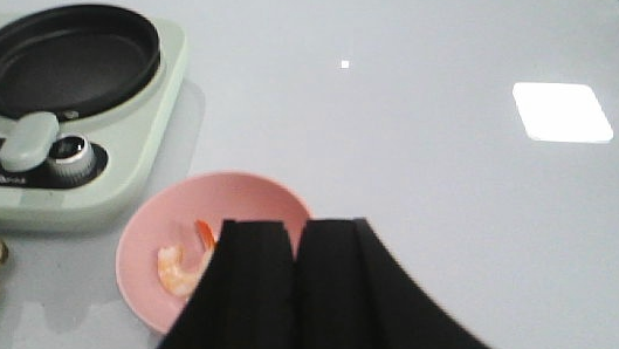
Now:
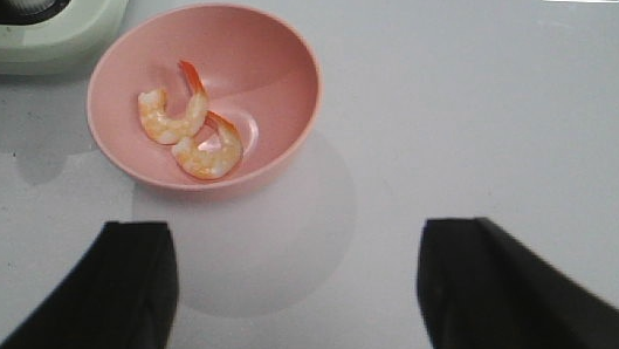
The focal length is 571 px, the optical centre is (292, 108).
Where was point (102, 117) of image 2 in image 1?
[126, 272]
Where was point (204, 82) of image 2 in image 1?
[215, 238]
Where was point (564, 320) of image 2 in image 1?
on the gripper
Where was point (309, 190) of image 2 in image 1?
hidden
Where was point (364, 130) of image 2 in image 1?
hidden
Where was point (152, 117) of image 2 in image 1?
[169, 271]
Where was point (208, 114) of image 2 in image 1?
hidden
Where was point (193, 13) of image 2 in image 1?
[208, 179]
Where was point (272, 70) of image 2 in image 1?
hidden
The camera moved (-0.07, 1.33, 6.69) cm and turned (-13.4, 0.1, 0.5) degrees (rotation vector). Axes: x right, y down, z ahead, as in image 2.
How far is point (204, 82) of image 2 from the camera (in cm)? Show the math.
Same point in image 1: (215, 238)
Lens distortion: small
Without the rotation = (215, 238) rotated by (13.4, -0.1, -0.5) degrees = (216, 103)
Disparity in y = 103 − 82 = 21 px
Pixels from centre = 103 − 108 = -5 px
Depth = (focal length × move down − pixels from centre × move ahead) / disparity = (571 × 1.33 − (-5) × 6.69) / 21 = (759.43 − (-33.45)) / 21 = 792.88 / 21 = 37.8 cm
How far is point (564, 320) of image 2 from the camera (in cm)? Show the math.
Same point in image 1: it moves with the camera, so can't triangulate
Estimated depth ≈ 7.5 cm
